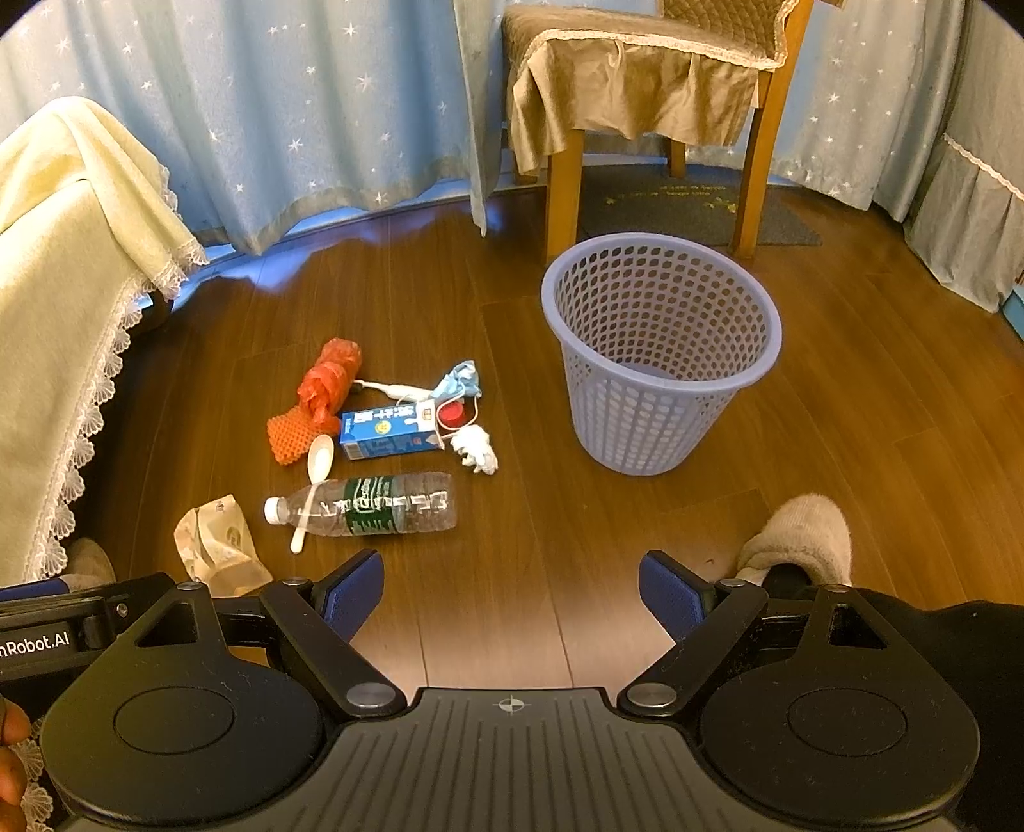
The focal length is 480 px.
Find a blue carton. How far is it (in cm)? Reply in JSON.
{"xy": [396, 429], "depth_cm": 58.3}
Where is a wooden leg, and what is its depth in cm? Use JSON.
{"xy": [563, 166], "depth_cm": 63.0}
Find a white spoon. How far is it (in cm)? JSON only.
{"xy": [321, 452], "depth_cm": 59.6}
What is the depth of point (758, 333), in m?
0.45
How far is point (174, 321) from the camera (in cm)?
82.7
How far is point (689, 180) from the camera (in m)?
1.00
